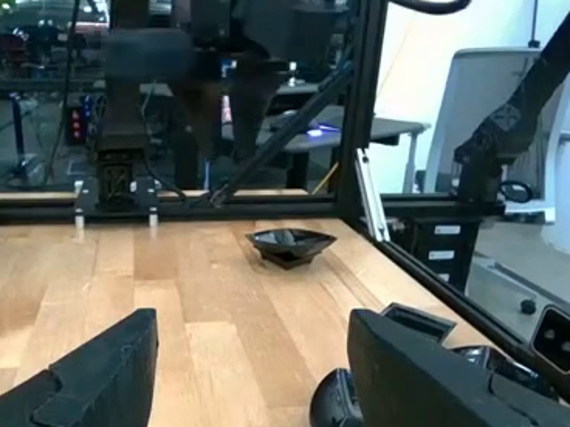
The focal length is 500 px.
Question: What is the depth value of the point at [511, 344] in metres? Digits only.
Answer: 0.480

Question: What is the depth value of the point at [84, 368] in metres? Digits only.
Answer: 0.069

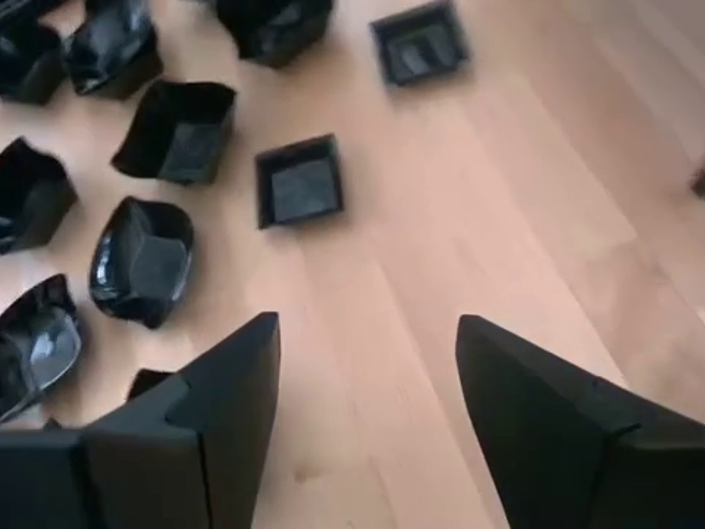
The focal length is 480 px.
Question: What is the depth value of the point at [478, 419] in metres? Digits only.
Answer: 0.098

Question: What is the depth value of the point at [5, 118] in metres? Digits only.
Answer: 0.466

